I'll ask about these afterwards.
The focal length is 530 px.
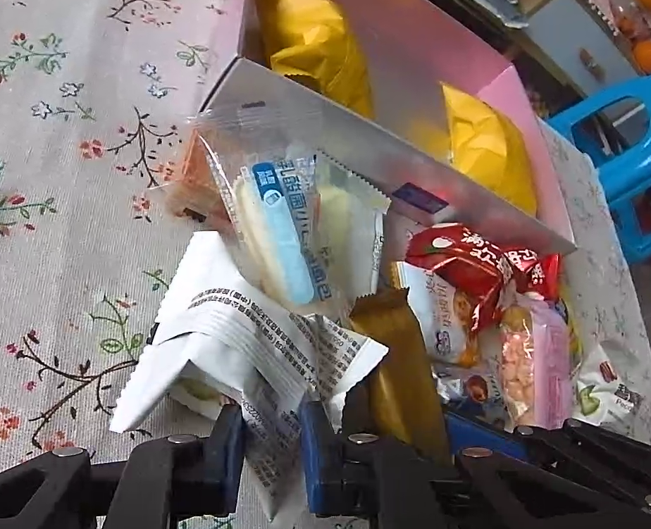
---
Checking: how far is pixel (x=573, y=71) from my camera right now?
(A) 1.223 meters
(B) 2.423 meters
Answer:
A
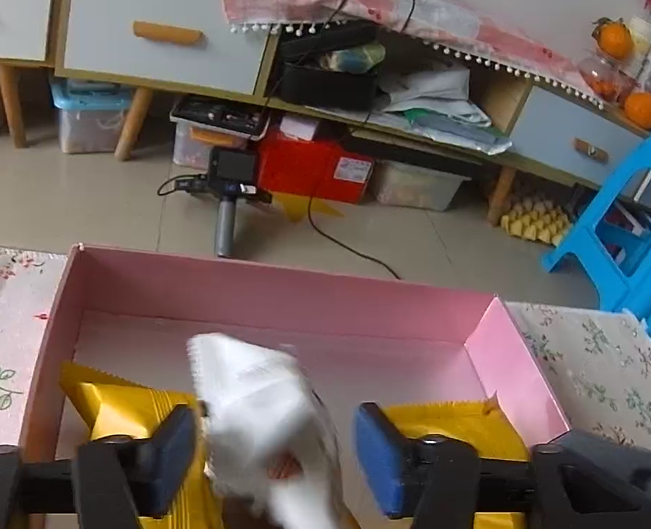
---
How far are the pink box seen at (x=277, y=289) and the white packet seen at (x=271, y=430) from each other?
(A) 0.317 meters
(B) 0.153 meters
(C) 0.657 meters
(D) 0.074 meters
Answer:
B
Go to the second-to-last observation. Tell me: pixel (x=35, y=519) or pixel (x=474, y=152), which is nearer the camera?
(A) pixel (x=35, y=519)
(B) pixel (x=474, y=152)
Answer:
A
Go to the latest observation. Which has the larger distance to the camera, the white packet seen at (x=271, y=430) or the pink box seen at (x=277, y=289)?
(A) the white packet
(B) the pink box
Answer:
B
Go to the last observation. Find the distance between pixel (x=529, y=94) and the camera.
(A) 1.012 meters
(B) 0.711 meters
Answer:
A
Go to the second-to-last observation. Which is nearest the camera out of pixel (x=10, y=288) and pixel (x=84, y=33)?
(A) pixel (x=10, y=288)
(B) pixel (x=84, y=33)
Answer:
A
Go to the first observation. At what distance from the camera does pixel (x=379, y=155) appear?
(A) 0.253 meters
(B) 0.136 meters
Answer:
A
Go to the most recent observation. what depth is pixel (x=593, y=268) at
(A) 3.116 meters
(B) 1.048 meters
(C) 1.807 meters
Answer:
B
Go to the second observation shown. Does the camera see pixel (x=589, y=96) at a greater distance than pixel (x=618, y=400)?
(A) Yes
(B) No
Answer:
A
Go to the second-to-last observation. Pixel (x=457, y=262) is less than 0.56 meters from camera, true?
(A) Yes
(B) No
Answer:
A
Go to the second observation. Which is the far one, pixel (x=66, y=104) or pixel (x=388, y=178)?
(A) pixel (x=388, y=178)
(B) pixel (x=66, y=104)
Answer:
A
